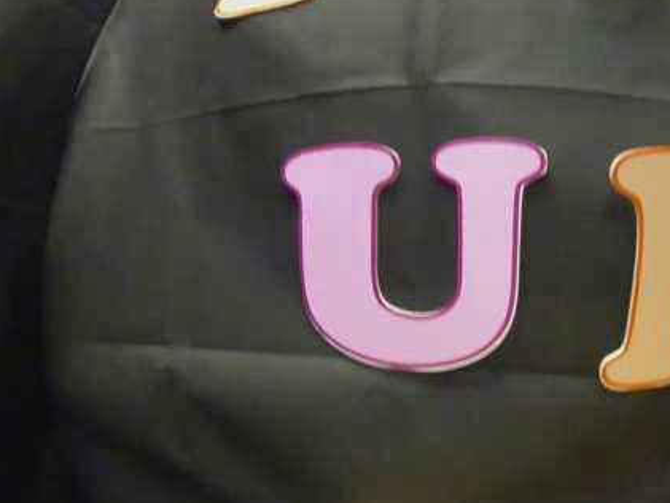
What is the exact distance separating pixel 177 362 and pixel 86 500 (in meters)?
0.378

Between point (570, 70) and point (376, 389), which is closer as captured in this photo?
point (570, 70)

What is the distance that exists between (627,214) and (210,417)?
623mm

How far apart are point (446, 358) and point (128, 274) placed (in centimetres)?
47.9

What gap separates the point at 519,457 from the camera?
0.519 meters

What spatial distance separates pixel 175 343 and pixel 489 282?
0.446 meters

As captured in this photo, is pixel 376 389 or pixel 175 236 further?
pixel 175 236

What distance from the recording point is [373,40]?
59.6 centimetres

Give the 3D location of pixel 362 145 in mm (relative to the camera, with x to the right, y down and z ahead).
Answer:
(27, -143, 591)

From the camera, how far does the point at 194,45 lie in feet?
2.321

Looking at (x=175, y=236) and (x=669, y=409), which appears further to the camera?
(x=175, y=236)

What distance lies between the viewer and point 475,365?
1.770 feet

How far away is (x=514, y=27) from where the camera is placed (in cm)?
53.2

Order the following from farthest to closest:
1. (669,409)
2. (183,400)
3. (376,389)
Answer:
1. (183,400)
2. (376,389)
3. (669,409)

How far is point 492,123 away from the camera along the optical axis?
0.532 meters

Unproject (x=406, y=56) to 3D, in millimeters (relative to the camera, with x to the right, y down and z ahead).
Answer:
(71, -275, 578)

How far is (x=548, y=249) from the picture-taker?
50.5cm

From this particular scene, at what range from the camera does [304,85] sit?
628 millimetres

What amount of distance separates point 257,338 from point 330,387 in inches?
4.83

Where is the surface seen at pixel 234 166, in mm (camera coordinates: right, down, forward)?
(-139, -132, 667)

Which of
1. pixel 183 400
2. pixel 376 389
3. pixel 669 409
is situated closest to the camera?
pixel 669 409

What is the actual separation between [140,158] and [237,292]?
0.931 ft

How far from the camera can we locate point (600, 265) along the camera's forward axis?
480 mm
